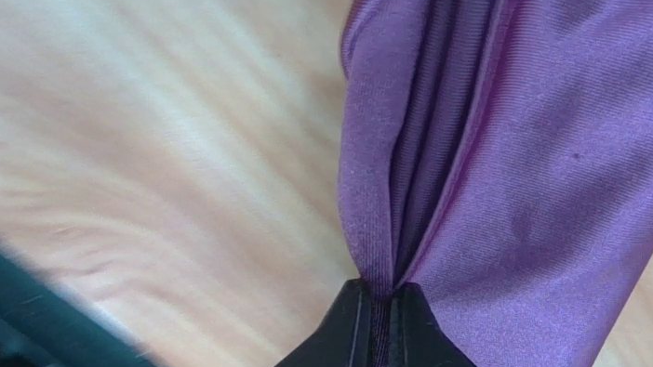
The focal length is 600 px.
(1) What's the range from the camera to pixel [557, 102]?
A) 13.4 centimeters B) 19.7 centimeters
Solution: A
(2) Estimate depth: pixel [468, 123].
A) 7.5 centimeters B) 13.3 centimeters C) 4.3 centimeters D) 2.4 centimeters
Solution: B
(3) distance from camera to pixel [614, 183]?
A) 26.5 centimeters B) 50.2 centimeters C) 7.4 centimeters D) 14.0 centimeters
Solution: D
